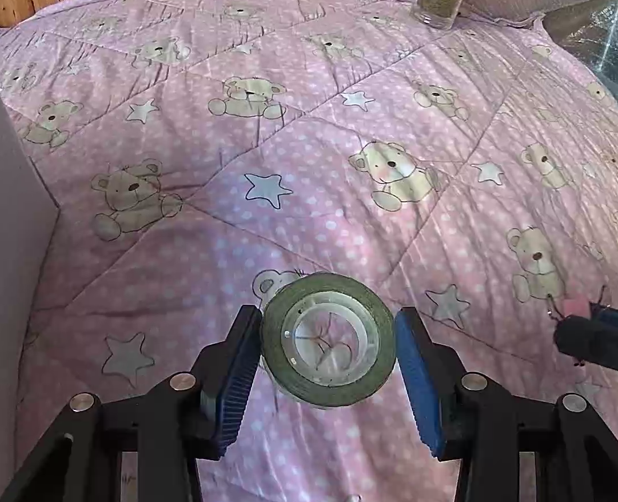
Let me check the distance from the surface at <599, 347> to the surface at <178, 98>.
12.5 in
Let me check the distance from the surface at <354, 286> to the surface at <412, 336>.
1.3 in
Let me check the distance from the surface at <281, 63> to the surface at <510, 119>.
9.4 in
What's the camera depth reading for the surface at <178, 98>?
9.8 in
